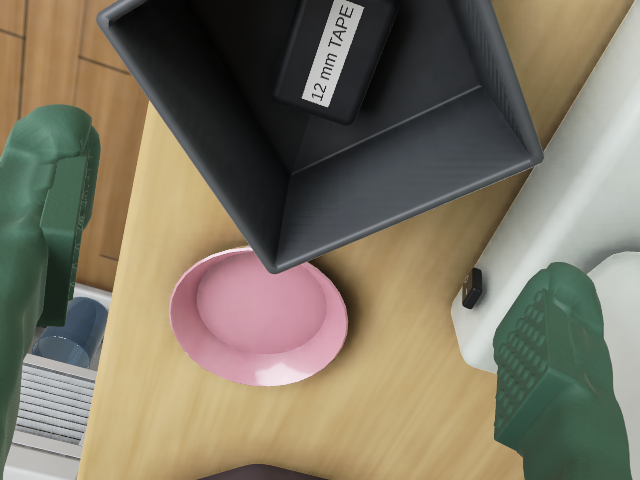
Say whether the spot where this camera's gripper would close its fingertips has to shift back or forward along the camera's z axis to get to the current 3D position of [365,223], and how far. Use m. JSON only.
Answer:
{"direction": "forward", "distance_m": 0.119}

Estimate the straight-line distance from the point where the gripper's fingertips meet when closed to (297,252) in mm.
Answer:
128

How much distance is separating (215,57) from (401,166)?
0.115 meters

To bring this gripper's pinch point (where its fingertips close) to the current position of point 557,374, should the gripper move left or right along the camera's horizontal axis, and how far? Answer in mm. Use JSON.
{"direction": "right", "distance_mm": 44}

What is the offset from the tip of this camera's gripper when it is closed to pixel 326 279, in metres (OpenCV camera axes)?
(0.005, 0.025, 0.226)

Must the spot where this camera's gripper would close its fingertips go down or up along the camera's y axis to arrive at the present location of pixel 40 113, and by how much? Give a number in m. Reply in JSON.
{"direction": "up", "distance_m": 0.024}

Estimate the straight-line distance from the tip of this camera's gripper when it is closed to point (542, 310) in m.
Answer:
0.053

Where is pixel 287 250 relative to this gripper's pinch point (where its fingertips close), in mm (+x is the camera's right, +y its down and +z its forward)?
(-14, 5, 134)

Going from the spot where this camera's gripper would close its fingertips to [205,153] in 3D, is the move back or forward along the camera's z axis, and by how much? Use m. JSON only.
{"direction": "forward", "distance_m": 0.106}

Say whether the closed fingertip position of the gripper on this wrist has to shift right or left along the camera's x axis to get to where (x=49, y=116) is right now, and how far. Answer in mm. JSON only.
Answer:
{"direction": "left", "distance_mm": 51}

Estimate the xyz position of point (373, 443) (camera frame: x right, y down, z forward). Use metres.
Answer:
(0.045, 0.170, 0.478)

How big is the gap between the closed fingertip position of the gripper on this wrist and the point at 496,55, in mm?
121

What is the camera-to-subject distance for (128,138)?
1.178 metres

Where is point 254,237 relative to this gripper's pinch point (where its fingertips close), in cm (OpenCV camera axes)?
(-2.8, -0.1, 12.1)

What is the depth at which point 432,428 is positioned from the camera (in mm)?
466

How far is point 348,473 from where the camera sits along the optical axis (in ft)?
1.640

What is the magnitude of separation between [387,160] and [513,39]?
94 millimetres

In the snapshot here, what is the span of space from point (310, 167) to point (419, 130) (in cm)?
6.9

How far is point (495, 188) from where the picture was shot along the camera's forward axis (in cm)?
34.9

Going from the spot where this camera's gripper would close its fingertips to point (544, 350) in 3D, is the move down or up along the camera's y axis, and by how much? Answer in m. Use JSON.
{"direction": "down", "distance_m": 0.022}
